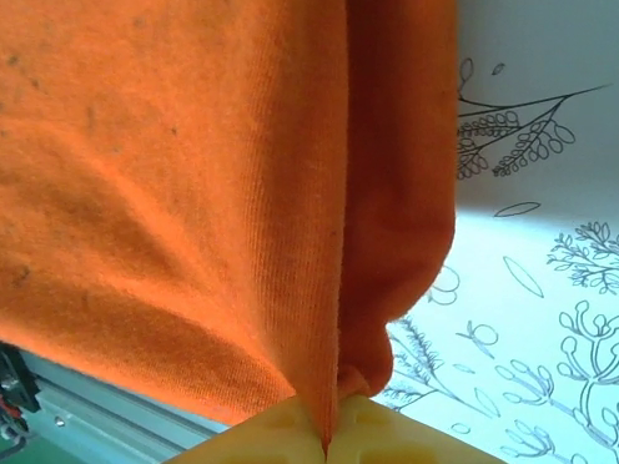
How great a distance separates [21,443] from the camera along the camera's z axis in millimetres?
450

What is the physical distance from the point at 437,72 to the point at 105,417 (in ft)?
1.064

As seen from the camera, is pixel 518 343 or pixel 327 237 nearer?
pixel 327 237

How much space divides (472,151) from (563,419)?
0.267ft

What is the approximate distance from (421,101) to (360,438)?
7.5cm

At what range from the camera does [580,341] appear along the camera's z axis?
121mm

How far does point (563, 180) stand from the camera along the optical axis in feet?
0.349

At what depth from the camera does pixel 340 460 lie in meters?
0.067

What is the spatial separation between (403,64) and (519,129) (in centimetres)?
3.0

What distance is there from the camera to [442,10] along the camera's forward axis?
0.102 m

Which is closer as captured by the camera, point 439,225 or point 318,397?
point 318,397

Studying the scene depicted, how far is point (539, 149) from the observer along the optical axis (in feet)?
0.349

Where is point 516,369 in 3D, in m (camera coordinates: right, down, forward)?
(0.058, 0.039, 0.136)

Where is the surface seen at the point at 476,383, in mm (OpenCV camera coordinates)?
(50, 46, 146)

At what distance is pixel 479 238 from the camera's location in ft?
0.406

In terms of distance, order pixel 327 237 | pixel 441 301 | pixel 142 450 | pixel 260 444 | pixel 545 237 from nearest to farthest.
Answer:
1. pixel 260 444
2. pixel 327 237
3. pixel 545 237
4. pixel 441 301
5. pixel 142 450

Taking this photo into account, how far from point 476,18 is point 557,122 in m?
0.028

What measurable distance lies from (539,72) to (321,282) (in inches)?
2.47

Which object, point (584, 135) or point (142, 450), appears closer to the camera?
point (584, 135)

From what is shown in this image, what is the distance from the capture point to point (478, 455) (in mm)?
67

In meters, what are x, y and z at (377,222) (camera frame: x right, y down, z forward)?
(0.018, -0.002, 0.127)

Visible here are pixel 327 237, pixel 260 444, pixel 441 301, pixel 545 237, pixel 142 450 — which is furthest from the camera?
pixel 142 450

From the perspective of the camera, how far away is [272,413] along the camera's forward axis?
82 millimetres
